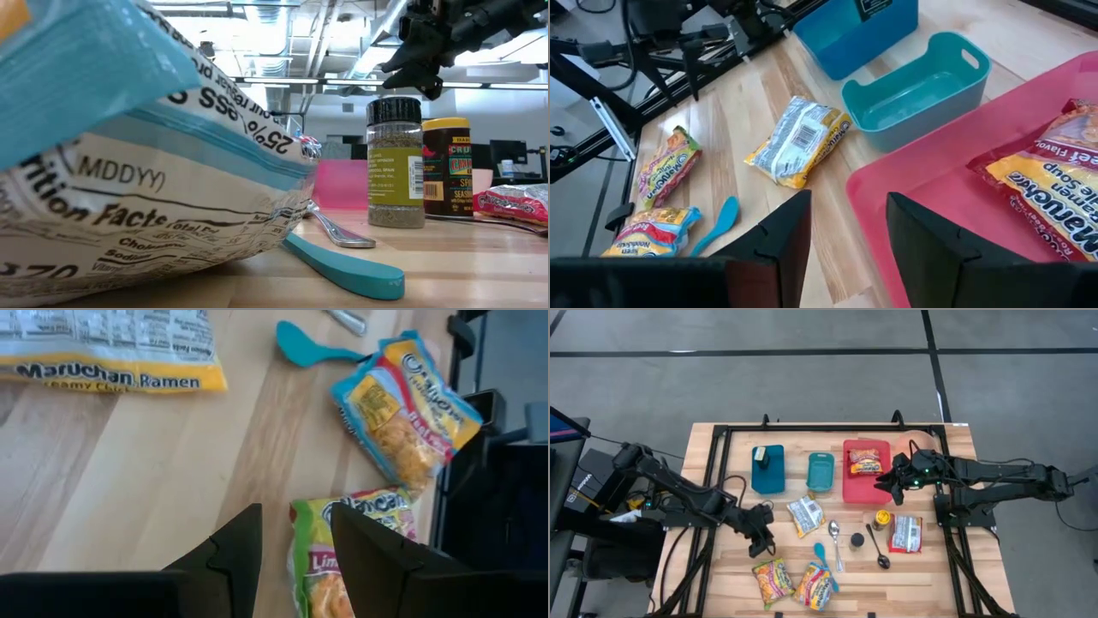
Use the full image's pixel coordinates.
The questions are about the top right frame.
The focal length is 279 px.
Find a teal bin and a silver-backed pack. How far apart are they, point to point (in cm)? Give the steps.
Teal bin: pixel (918, 86), depth ~ 37.5 cm
Silver-backed pack: pixel (798, 140), depth ~ 36.4 cm
Difference across the image ~ 17.7 cm
Depth difference = 37.5 - 36.4 = 1.1 cm
Straight-line distance = sqrt(difference across the image**2 + depth difference**2) = sqrt(17.7**2 + 1.1**2) = 17.7 cm
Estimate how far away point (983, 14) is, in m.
0.405
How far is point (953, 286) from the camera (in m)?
0.061
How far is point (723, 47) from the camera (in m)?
0.698
